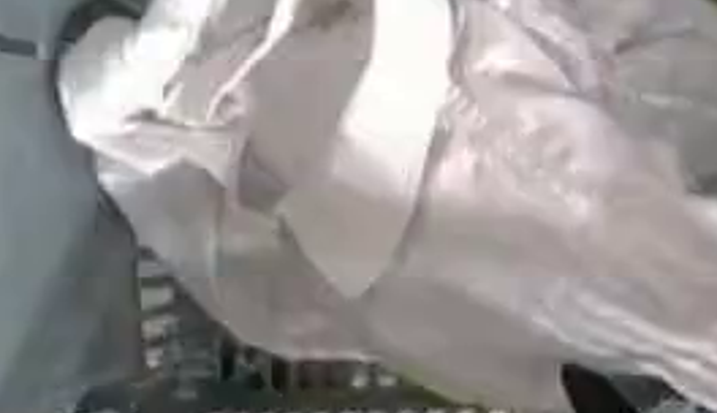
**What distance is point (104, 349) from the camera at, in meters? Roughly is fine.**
Somewhere near 0.41 meters.

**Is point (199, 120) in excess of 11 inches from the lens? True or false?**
true

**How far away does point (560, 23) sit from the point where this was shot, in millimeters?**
About 334 millimeters from the camera.

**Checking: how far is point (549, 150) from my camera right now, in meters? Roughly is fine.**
It's roughly 0.33 meters from the lens.

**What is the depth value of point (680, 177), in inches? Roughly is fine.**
Maybe 13 inches.

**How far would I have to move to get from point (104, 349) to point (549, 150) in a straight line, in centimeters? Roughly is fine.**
They're about 22 centimeters apart.

